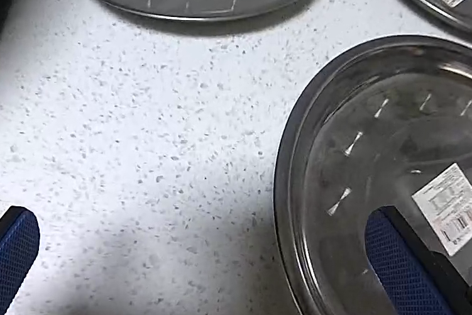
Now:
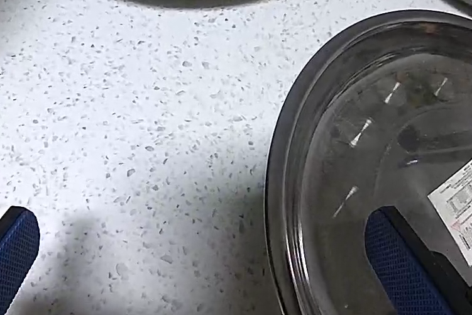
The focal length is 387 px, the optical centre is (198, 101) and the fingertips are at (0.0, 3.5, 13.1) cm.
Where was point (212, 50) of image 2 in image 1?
[225, 73]
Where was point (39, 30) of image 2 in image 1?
[70, 54]
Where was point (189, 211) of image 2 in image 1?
[210, 210]
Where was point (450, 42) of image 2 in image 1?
[435, 62]
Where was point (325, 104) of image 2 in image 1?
[323, 119]
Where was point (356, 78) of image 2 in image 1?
[350, 96]
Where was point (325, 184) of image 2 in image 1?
[323, 187]
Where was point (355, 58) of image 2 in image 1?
[349, 78]
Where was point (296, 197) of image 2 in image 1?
[299, 198]
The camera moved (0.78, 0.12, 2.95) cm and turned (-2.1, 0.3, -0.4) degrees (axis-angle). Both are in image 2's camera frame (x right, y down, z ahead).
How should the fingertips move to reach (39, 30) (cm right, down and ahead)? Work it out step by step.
Match in image 1: (70, 54)
Lens distortion: too large to triangulate
Depth by eye: about 19.6 cm
Right of the camera: about -8.7 cm
Down from the camera: about -3.9 cm
From the fingertips = (right, down, depth) - fingertips = (-8.7, -3.9, 19.6) - (0.0, 3.5, 13.1) = (-8.7, -7.4, 6.5) cm
If I closed now, would that point be between the fingertips? no
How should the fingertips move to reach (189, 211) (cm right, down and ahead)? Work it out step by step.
Match in image 1: (210, 210)
Lens distortion: small
Without the rotation = (210, 210) rotated by (2.1, -0.3, 0.4) degrees = (207, 195)
Parallax in x = 207 - 189 = 18 px
Pixels from centre = 207 - 198 = 9 px
Depth = (focal length * move right - pixels from centre * move ahead) / parallax = (387 * 0.78 - 9 * 2.95) / 18 = (301.86 - 26.55) / 18 = 275.31 / 18 = 15.3 cm
Right of the camera: about -0.4 cm
Down from the camera: about 4.5 cm
From the fingertips = (right, down, depth) - fingertips = (-0.4, 4.5, 15.3) - (0.0, 3.5, 13.1) = (-0.4, 1.0, 2.2) cm
If I closed now, would that point be between the fingertips? no
